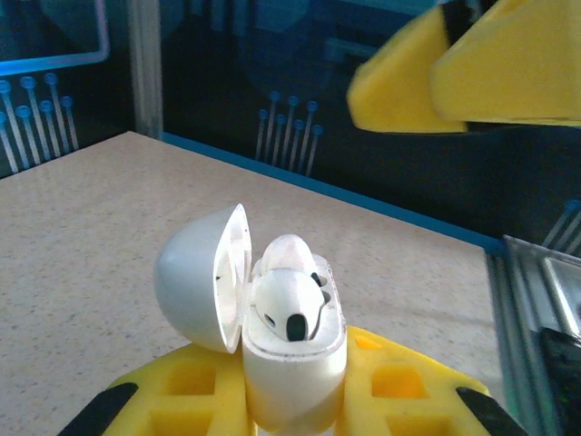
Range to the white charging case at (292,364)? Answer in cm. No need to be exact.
6 centimeters

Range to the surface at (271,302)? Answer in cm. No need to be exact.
7 centimeters

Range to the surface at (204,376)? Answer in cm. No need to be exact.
7 centimeters

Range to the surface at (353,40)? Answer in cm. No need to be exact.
55 centimeters

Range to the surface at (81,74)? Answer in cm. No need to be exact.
59 centimeters

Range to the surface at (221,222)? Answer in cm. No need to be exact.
7 centimeters

